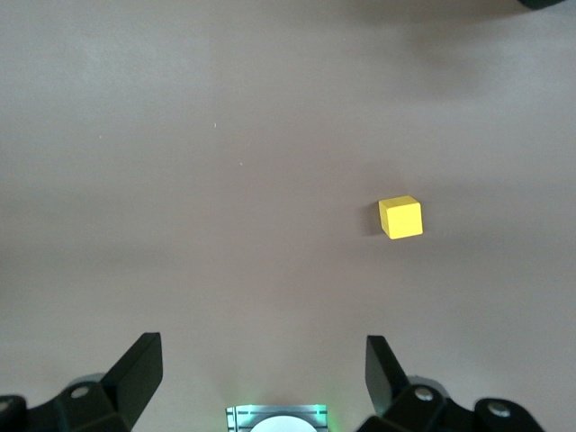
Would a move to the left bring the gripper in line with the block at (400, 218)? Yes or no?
no
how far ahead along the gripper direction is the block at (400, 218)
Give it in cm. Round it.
35 cm
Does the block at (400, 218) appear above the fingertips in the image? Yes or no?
yes
